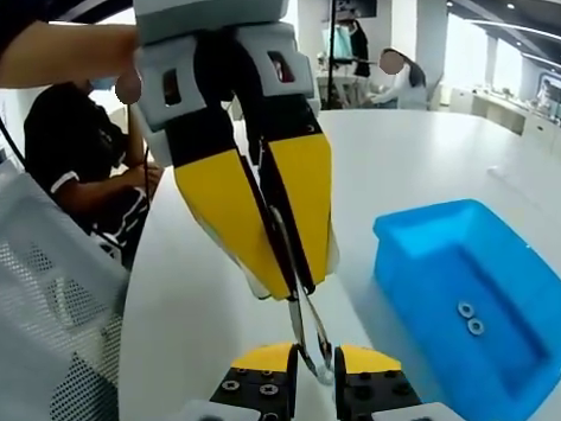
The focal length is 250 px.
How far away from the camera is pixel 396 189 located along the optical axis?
30.4 centimetres

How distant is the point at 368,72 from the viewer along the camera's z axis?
81.48 inches

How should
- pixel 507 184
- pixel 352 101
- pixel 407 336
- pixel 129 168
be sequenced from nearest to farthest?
1. pixel 407 336
2. pixel 507 184
3. pixel 129 168
4. pixel 352 101

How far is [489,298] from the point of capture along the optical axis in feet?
0.48

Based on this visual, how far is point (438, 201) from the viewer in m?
0.28

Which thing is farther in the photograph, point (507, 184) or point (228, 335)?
point (507, 184)

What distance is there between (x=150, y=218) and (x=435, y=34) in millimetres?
4678

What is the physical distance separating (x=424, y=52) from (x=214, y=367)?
4523 mm

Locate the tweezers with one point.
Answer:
(300,316)

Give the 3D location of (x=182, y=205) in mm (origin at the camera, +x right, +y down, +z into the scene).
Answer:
(-132, -8, 319)

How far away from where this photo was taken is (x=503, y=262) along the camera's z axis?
0.15 metres

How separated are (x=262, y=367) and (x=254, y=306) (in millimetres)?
105

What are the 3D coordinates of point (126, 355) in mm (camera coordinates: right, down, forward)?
(-128, 108, 147)

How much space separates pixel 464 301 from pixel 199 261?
238 mm

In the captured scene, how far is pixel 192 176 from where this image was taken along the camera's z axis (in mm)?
70

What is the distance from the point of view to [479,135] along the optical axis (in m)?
0.54

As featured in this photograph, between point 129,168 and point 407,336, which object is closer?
point 407,336

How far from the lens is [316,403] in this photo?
11.5cm
